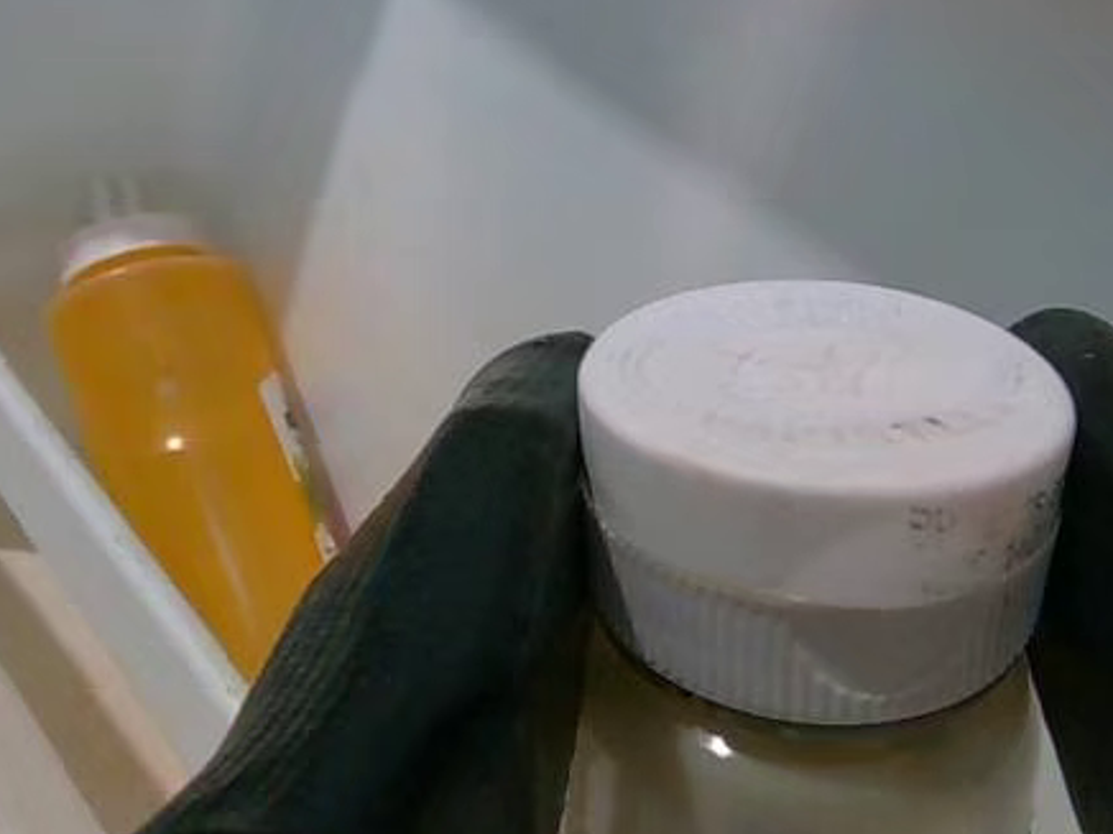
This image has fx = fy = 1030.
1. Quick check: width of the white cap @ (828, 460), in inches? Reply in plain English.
It's about 1.3 inches across.
